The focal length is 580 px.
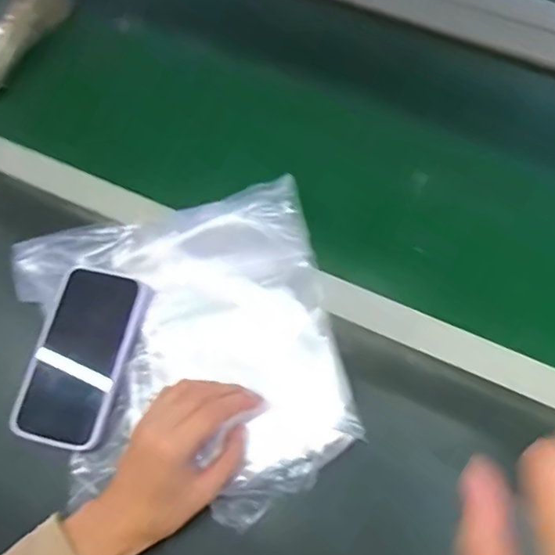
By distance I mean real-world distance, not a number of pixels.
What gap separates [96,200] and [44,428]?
0.323 meters

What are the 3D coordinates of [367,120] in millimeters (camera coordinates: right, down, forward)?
(146, -254, 942)

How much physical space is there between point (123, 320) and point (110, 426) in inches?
3.44

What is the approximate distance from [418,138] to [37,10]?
61.3 centimetres

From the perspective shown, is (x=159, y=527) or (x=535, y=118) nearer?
(x=159, y=527)

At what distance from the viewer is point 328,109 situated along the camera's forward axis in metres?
0.905

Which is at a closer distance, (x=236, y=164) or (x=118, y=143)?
(x=118, y=143)

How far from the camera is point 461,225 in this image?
3.362 feet

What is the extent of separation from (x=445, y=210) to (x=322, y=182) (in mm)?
232

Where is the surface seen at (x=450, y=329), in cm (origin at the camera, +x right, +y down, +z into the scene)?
(15.6, 4.7, 52.3)

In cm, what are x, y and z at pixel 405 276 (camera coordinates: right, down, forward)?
(22.9, -0.1, 104.3)

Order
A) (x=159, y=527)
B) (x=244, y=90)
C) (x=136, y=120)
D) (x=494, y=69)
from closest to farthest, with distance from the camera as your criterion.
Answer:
(x=159, y=527), (x=136, y=120), (x=244, y=90), (x=494, y=69)

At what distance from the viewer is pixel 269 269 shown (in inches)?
19.96

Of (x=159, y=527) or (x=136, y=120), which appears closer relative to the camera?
(x=159, y=527)

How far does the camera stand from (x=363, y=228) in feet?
3.338

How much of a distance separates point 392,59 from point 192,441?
0.708 metres

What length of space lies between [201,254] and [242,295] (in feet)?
0.167

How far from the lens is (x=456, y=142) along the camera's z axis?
0.981 metres

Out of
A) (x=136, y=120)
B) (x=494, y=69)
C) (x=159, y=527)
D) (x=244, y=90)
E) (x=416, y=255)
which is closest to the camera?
(x=159, y=527)

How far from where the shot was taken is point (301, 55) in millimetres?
829

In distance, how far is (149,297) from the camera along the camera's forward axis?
0.508 meters

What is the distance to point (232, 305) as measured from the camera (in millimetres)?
511

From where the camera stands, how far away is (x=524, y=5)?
2.971 ft
